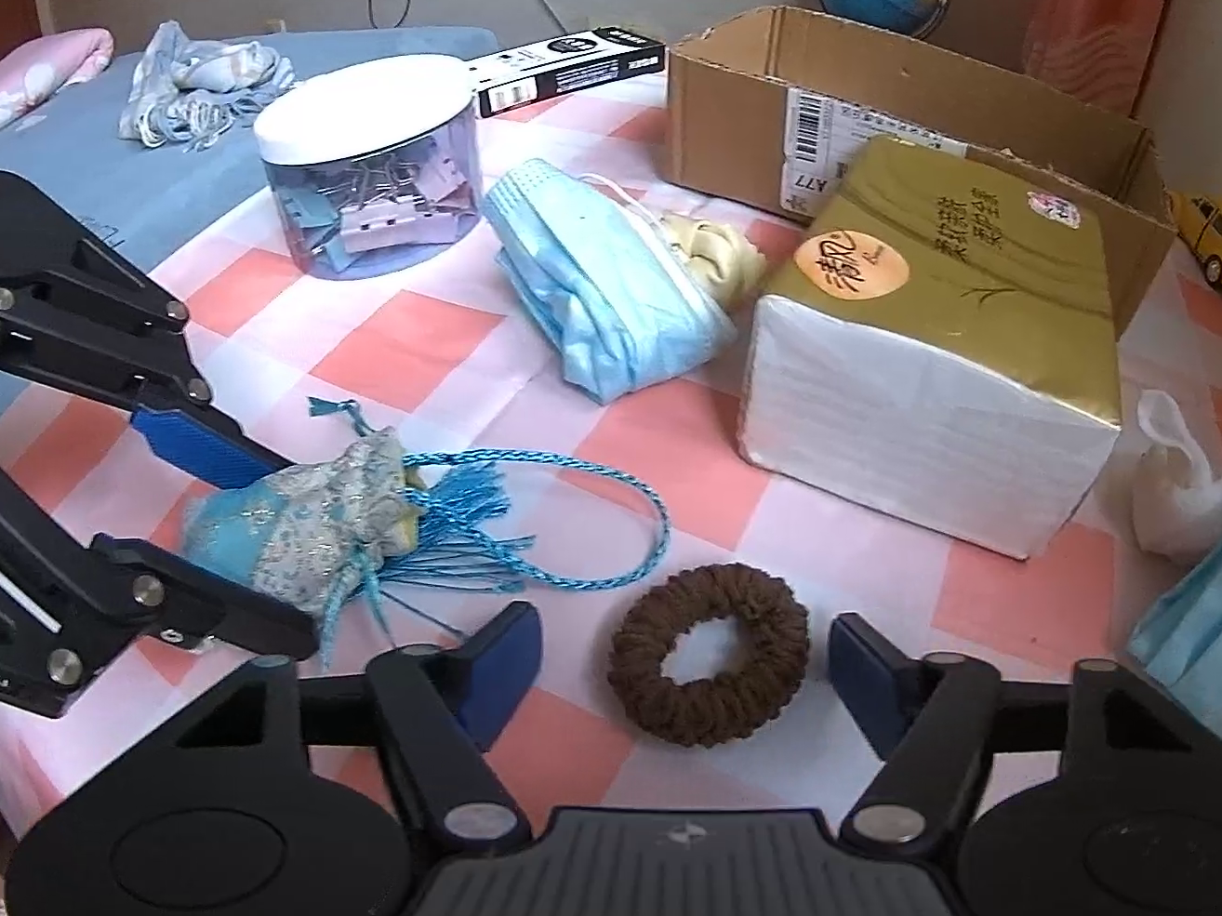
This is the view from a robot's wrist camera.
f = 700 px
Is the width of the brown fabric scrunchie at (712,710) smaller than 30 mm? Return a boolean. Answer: False
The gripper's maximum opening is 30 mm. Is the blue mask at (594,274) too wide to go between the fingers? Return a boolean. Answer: True
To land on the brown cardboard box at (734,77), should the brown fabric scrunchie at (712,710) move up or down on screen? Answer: Up
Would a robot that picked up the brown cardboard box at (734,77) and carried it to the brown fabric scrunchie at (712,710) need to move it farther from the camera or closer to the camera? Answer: Closer
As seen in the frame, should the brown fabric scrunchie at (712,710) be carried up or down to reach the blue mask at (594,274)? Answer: Up
